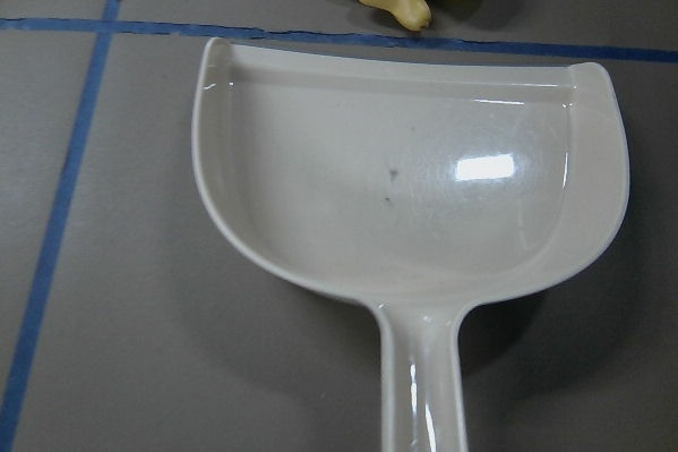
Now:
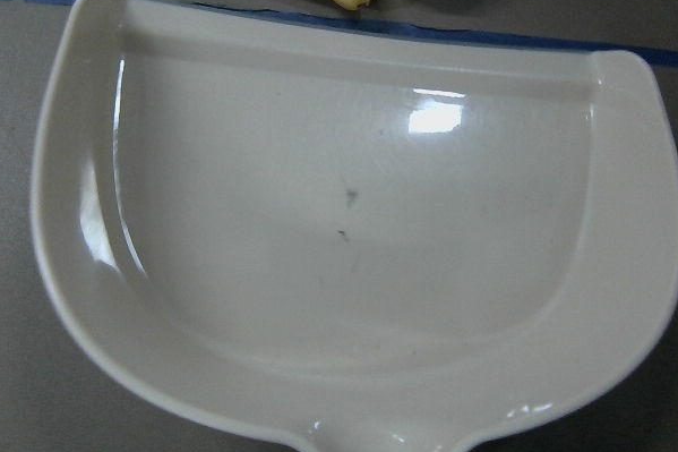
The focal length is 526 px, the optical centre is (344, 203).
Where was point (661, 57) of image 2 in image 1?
[650, 54]
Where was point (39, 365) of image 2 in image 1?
[216, 280]
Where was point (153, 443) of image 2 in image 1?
[299, 330]
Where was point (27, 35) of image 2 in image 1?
[184, 58]
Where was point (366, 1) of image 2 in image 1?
[426, 24]
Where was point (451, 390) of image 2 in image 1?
[506, 287]
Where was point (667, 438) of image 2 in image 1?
[667, 327]
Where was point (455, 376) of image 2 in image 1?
[508, 280]
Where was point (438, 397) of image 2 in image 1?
[497, 290]
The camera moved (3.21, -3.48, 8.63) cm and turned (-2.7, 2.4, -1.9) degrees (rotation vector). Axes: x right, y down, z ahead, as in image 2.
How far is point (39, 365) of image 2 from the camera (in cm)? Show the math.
In image 1: (216, 280)
Lens distortion: small
With the camera's turn undone = (216, 280) rotated by (2.7, -2.4, 1.9) degrees = (191, 251)
Shift in x = 191 - 39 = 152 px
Pixels from centre = 191 - 344 = -153 px
Depth = (focal length * move right - pixels from centre * move ahead) / shift = (526 * 3.21 - (-153) * 8.63) / 152 = (1688.46 - (-1320.39)) / 152 = 3008.85 / 152 = 19.8 cm
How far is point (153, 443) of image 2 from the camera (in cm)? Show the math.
In image 1: (299, 330)
Lens distortion: small
With the camera's turn undone = (299, 330) rotated by (2.7, -2.4, 1.9) degrees = (274, 303)
Shift in y = 303 - 443 = -140 px
Pixels from centre = 303 - 203 = 100 px
Depth = (focal length * move down - pixels from centre * move ahead) / shift = (526 * (-3.48) - 100 * 8.63) / (-140) = (-1830.48 - 863) / (-140) = -2693.48 / (-140) = 19.2 cm
